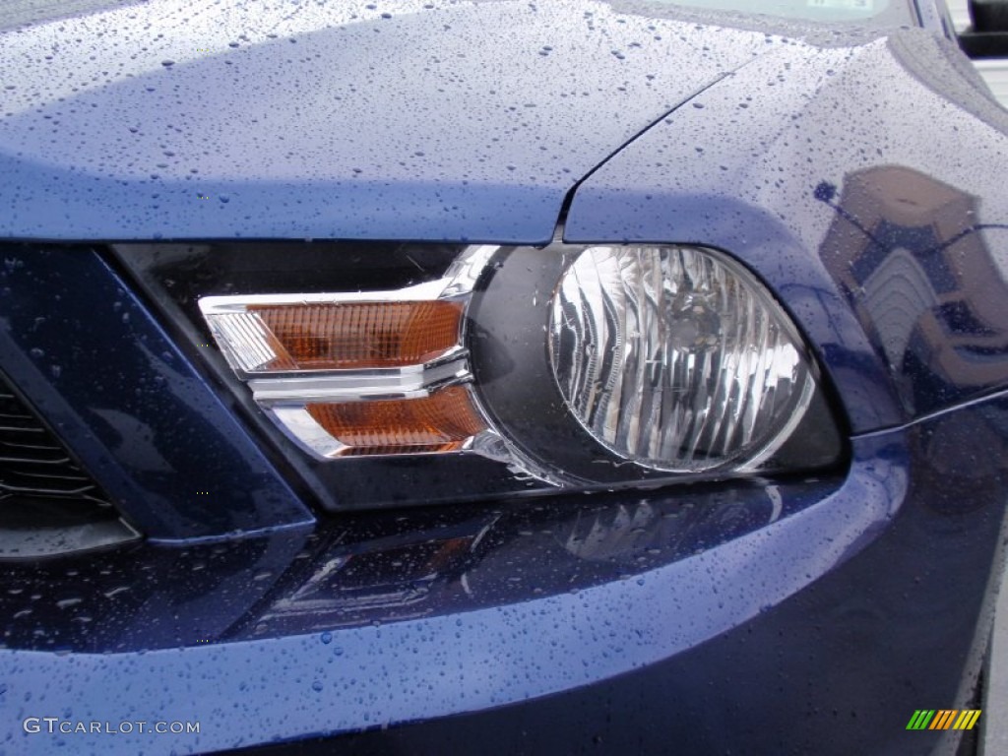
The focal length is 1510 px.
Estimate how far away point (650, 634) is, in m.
0.906
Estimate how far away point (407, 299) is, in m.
0.960
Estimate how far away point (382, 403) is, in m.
0.984
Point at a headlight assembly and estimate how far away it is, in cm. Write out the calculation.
Pixel: (510, 368)
Endpoints: (117, 252), (823, 393)
Apparent size = √((823 - 117)² + (393 - 252)²) = 720 px
True size ≈ 47.1 cm
Distance from the camera = focal length · true size / apparent size = 1510 · 47.1 / 720 = 98.8 cm
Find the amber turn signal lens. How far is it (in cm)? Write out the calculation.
Pixel: (359, 333)
Endpoints: (266, 337), (458, 331)
Apparent size = √((458 - 266)² + (337 - 331)²) = 192 px
True size ≈ 12.2 cm
Distance from the camera = focal length · true size / apparent size = 1510 · 12.2 / 192 = 95.9 cm
